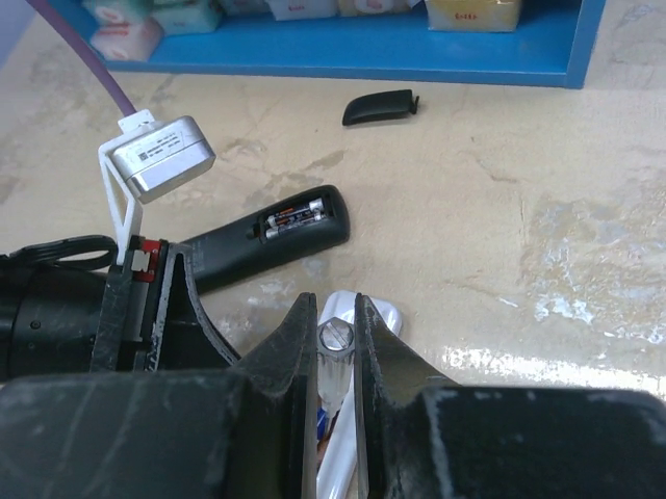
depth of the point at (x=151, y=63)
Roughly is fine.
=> Approximately 45 cm.
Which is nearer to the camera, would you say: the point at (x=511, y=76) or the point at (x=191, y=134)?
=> Closer: the point at (x=191, y=134)
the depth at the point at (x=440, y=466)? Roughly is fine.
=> It's roughly 3 cm from the lens.
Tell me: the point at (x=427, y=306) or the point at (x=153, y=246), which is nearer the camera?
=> It's the point at (x=153, y=246).
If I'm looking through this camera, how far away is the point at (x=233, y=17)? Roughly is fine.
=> Looks like 43 cm.
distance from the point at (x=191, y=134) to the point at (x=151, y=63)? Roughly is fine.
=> 33 cm or so.
